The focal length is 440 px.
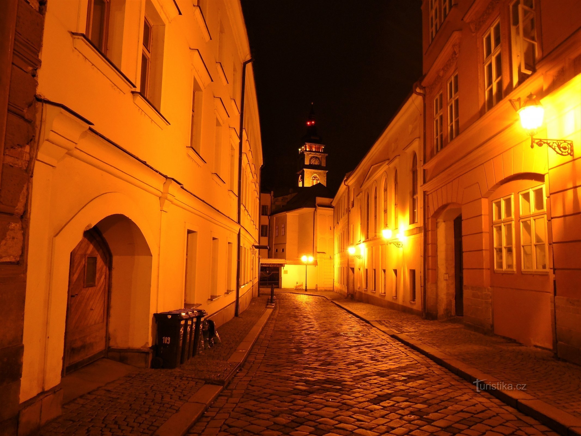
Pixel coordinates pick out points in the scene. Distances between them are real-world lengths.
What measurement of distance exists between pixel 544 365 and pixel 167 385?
6316 millimetres

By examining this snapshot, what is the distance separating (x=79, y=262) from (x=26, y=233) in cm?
221

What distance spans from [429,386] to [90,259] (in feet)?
18.2

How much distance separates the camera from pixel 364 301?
2764 cm

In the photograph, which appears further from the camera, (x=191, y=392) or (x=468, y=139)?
(x=468, y=139)

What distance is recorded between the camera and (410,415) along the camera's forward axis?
5496 millimetres

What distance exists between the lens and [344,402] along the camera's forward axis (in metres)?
6.05

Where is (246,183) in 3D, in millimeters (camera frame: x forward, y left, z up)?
(22484, 2220, 1745)

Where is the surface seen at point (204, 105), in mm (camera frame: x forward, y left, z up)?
(11352, 2207, 2879)

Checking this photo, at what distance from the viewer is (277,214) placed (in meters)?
55.4

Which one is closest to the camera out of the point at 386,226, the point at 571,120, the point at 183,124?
the point at 571,120

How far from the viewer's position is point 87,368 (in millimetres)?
6461

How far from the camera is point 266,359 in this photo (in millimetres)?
9211

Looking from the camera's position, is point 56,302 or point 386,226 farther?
point 386,226

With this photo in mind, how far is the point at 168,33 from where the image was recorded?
8203 mm

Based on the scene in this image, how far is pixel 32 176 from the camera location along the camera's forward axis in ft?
14.0

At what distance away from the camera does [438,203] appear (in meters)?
15.0

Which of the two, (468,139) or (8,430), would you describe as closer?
(8,430)

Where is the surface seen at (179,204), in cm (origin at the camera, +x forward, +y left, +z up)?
(927, 231, 28)

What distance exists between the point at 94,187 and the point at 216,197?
8002 mm

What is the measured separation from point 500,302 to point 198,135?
27.7 feet

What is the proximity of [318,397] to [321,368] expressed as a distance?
1.99 meters

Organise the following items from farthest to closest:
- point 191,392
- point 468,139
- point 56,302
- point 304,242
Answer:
point 304,242 > point 468,139 > point 191,392 > point 56,302
